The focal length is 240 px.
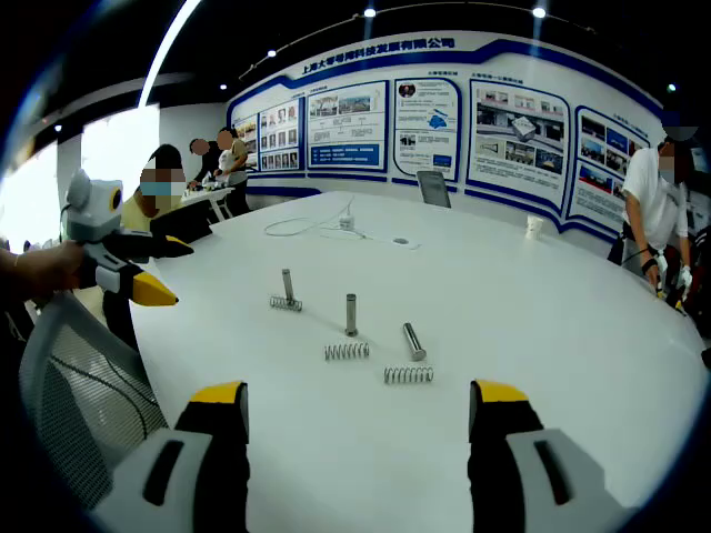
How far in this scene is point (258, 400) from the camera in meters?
0.196

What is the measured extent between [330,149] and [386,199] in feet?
6.177

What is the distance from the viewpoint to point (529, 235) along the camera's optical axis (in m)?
0.717

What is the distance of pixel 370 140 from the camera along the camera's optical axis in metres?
2.234

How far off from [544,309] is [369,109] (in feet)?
8.344

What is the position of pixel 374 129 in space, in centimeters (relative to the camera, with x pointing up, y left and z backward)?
(155.5, -16.3, -215.0)

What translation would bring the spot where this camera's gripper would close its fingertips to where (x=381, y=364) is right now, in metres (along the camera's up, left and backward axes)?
(-0.040, -0.021, -0.124)

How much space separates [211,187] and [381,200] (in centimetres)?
199.4

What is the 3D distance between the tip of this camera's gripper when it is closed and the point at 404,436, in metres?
0.102

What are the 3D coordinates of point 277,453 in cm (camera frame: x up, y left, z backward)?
(-15.5, 7.1, -14.8)

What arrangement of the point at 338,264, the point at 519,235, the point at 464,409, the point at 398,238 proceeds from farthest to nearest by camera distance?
the point at 519,235 > the point at 398,238 > the point at 338,264 > the point at 464,409

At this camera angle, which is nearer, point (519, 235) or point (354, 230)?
point (354, 230)

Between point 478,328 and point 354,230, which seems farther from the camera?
point 354,230

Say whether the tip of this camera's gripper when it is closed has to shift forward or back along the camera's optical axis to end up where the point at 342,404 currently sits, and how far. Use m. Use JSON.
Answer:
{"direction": "forward", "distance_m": 0.077}

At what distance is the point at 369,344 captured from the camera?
0.913 feet

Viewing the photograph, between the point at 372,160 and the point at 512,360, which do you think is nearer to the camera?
the point at 512,360

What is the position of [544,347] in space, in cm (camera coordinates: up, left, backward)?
(-10.7, -27.4, -25.3)

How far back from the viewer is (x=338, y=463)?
0.480 feet

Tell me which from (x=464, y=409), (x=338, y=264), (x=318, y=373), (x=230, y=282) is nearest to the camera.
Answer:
(x=464, y=409)

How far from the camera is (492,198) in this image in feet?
5.950

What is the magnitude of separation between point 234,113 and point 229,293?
4.781 meters

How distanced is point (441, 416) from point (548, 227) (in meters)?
2.232

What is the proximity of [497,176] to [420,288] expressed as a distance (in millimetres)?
1947

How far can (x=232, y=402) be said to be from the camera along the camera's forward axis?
0.078 metres

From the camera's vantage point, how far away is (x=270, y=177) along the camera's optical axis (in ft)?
11.071

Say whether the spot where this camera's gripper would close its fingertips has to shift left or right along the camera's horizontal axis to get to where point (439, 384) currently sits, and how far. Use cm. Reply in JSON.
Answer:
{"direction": "right", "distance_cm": 8.2}

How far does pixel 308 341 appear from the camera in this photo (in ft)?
0.919
